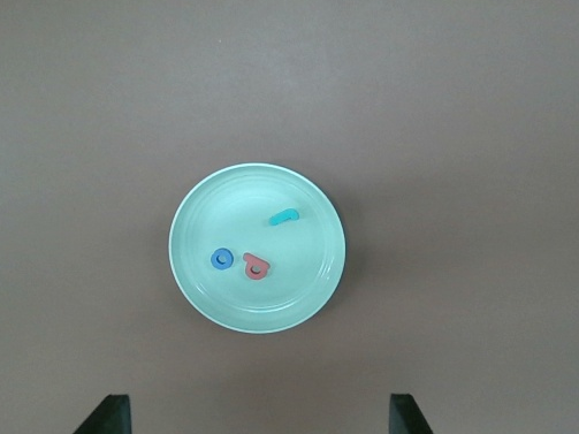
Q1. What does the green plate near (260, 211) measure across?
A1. about 198mm

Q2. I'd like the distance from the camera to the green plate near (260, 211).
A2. about 511mm

